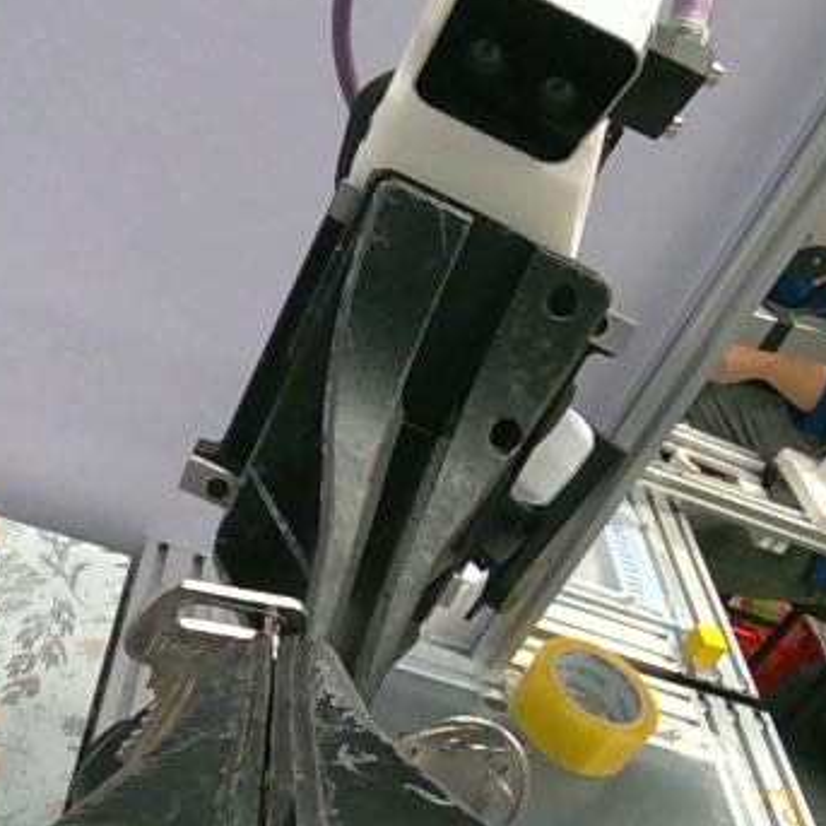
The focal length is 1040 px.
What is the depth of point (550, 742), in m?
0.796
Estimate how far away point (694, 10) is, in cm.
22.5
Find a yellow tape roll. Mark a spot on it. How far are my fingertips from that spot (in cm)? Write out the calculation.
Where the fingertips would meet: pixel (285, 662), depth: about 14.9 cm
Yellow tape roll: pixel (583, 701), depth: about 80.7 cm
Ahead = object depth - fingertip depth = 80.7 - 14.9 = 65.8 cm
Right of the fingertips: about 22.3 cm
Down from the fingertips: about 11.4 cm
Straight-line distance = sqrt(ahead^2 + right^2 + down^2) = sqrt(65.8^2 + 22.3^2 + 11.4^2) = 70.4 cm
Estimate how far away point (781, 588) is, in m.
1.331
